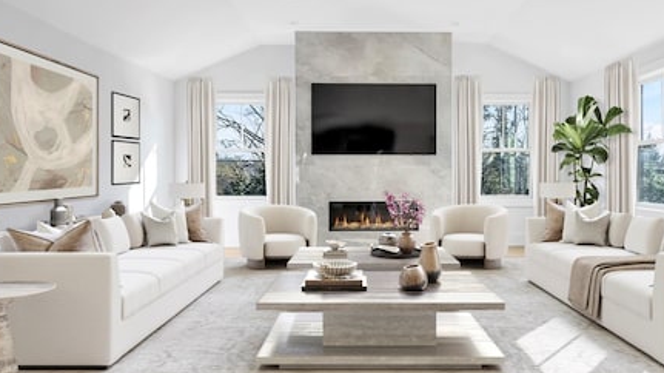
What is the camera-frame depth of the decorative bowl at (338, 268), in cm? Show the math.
Opposite edges: (313, 269), (357, 268)
Actual size parallel to the image plane ≈ 26.7 cm
Apparent size = √((357 − 313)² + (269 − 268)²) = 44 px
Focal length ≈ 570 px
Depth = focal length × actual size ÷ apparent size = 570 × 26.7 ÷ 44 = 345.9 cm
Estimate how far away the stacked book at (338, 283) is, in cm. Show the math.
Opposite edges: (302, 281), (367, 281)
Actual size parallel to the image plane ≈ 38.7 cm
Apparent size = 367 − 302 = 65 px
Depth = focal length × actual size ÷ apparent size = 570 × 38.7 ÷ 65 = 339.4 cm
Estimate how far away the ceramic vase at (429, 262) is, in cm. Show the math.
Opposite edges: (426, 242), (434, 284)
Actual size parallel to the image plane ≈ 27.3 cm
Apparent size = √((434 − 426)² + (284 − 242)²) = 43 px
Depth = focal length × actual size ÷ apparent size = 570 × 27.3 ÷ 43 = 361.9 cm
